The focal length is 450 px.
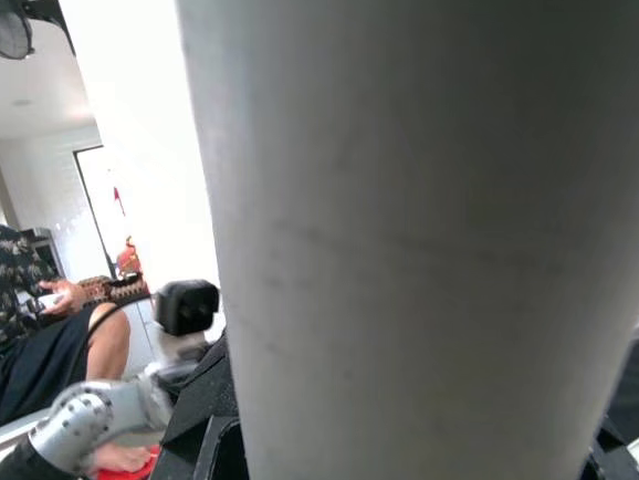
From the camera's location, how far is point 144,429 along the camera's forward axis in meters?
0.361

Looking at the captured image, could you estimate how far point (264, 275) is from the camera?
5.1 centimetres

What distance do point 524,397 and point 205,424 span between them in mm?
44

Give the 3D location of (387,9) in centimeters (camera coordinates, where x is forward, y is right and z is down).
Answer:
(3.7, 0.6, -1.9)

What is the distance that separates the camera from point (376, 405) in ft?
0.169

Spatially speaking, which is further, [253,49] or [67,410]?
[67,410]

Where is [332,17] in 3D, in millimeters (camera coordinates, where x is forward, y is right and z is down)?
(38, 1, -19)

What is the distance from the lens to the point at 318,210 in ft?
0.147

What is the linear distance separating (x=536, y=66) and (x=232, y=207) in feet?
0.110

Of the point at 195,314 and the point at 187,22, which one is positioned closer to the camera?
the point at 187,22

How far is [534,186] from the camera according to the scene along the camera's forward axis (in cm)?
4.0

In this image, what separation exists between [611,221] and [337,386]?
0.111 feet

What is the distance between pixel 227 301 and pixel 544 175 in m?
0.040

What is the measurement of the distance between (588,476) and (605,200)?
43 millimetres

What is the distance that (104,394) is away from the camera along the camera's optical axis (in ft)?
1.161

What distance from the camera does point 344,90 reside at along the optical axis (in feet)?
0.130

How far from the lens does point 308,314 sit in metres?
0.050

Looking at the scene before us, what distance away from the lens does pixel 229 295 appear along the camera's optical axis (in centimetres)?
5.8

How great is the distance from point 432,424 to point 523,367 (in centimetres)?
1.2

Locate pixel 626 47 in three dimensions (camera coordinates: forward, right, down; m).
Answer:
(0.037, 0.026, -0.016)

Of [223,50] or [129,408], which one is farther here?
[129,408]
